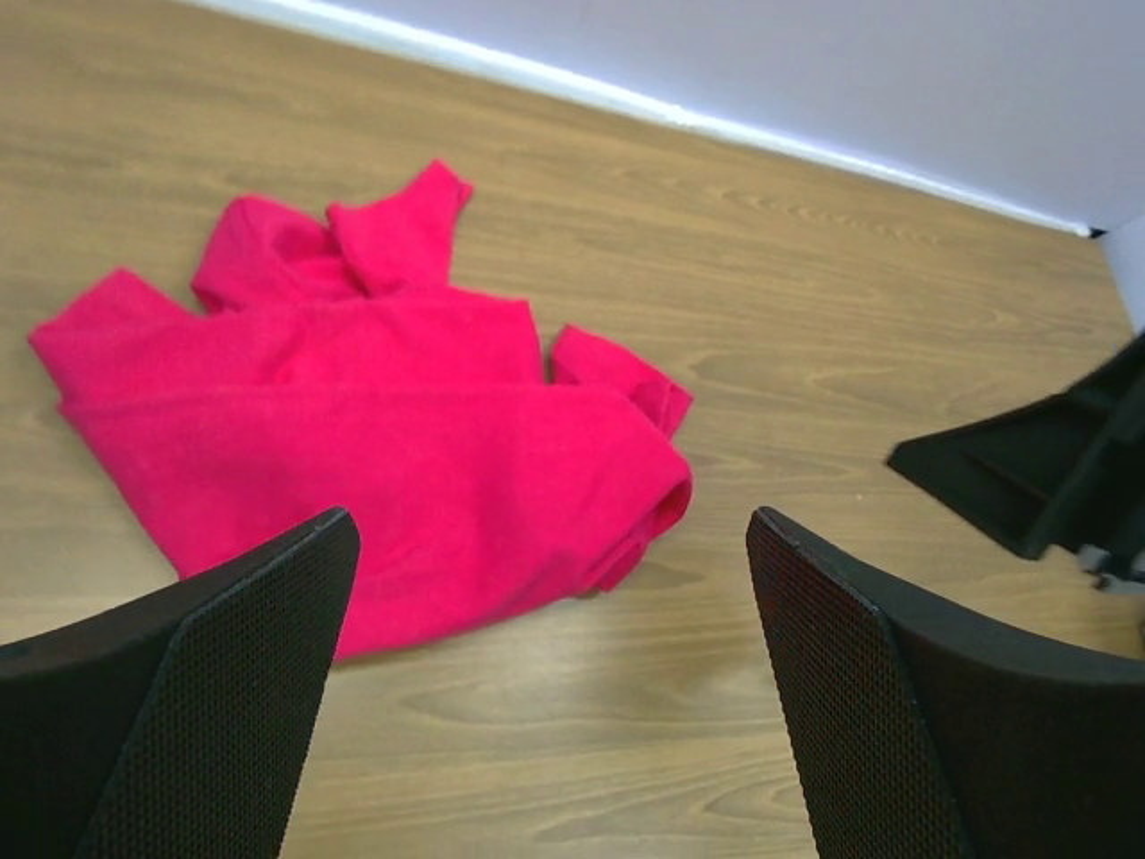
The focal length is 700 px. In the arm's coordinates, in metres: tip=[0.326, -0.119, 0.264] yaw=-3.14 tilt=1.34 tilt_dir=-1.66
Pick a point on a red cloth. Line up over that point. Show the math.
Red cloth: pixel (364, 385)
Where the gripper would land: (393, 670)
Gap right in the picture ≈ -0.036 m
Gap up in the picture ≈ 0.136 m
Picture right, in the arm's axes = (cos(yaw), sin(yaw)) = (cos(-3.14), sin(-3.14)) = (-1.000, -0.002)
Picture up, in the arm's axes = (-sin(yaw), cos(yaw)) = (0.002, -1.000)
Move = gap right × picture right + gap up × picture up = -0.036 × (-1.000, -0.002) + 0.136 × (0.002, -1.000) = (0.036, -0.136) m
New position = tip + move = (0.326, -0.119) + (0.036, -0.136) = (0.362, -0.255) m
Distance to move = √(0.036² + (-0.136)²) = 0.141 m
Already lined up (within 0.02 m)? 0.141 ≥ 0.02, so no
